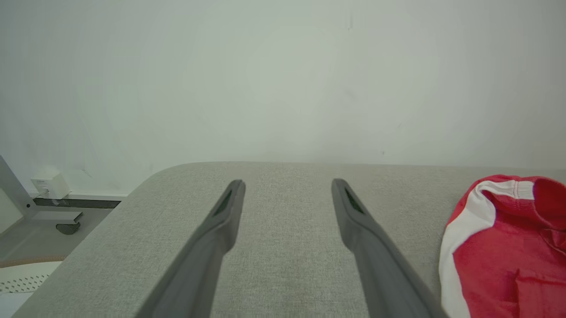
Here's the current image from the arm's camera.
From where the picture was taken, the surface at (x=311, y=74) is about 55.9 cm away.
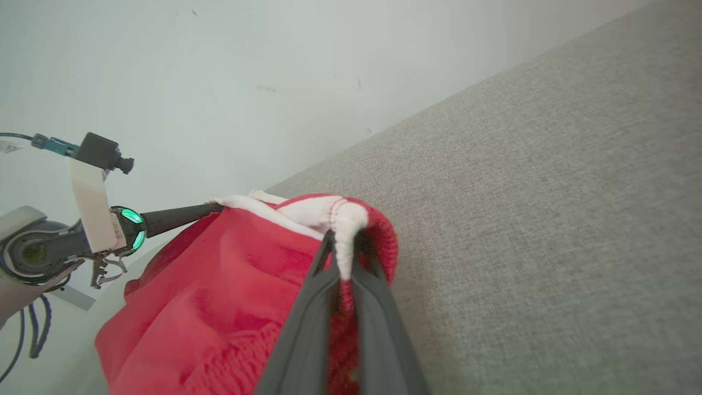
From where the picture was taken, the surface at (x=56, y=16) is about 45.1 cm away.
